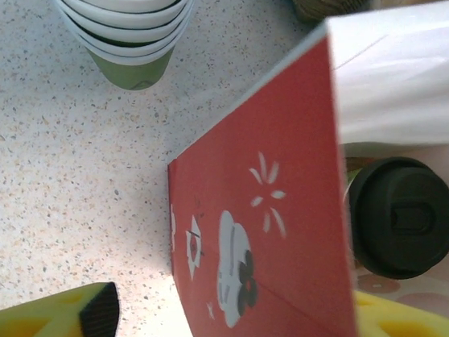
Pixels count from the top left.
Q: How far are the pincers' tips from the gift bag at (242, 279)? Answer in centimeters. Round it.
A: 1
